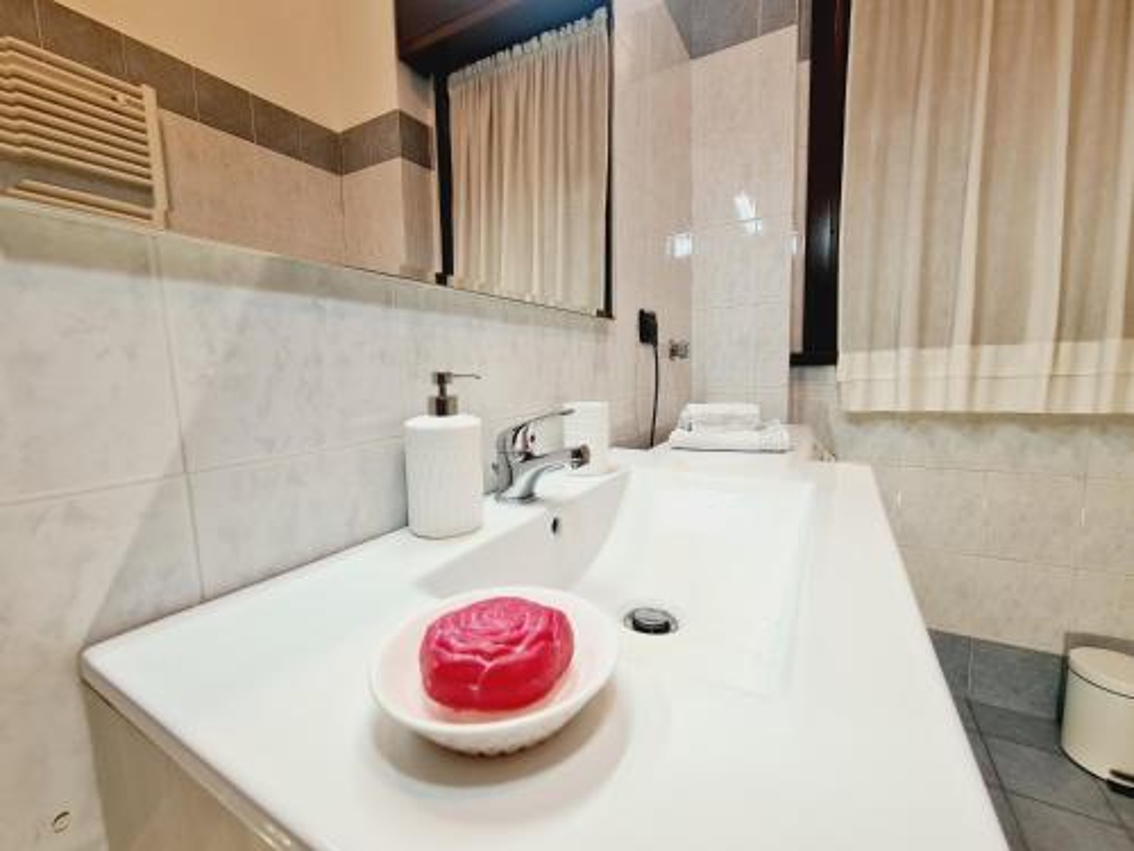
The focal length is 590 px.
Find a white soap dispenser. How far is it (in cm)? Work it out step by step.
Pixel: (445, 466)
Opposite edges: (443, 536), (445, 373)
Size in the image = √((445 - 443)² + (536 - 373)²) = 163 px
Actual size ≈ 13.8 cm
Distance = focal length × actual size / size in the image = 590 × 13.8 / 163 = 50.0 cm
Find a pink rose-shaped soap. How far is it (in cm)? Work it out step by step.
Pixel: (495, 654)
Opposite edges: (422, 670), (572, 636)
Size in the image = √((572 - 422)² + (670 - 636)²) = 154 px
Actual size ≈ 7.4 cm
Distance = focal length × actual size / size in the image = 590 × 7.4 / 154 = 28.4 cm
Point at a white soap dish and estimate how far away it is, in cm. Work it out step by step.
Pixel: (495, 725)
Opposite edges: (377, 700), (618, 654)
Size in the image = √((618 - 377)² + (700 - 654)²) = 245 px
Actual size ≈ 11.9 cm
Distance = focal length × actual size / size in the image = 590 × 11.9 / 245 = 28.7 cm
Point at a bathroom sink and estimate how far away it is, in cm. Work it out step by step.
Pixel: (667, 561)
Opposite edges: (418, 579), (799, 579)
Size in the image = 799 - 418 = 381 px
Actual size ≈ 39.6 cm
Distance = focal length × actual size / size in the image = 590 × 39.6 / 381 = 61.3 cm
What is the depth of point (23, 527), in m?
0.330
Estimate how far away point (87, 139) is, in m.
0.353
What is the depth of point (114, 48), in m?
0.359
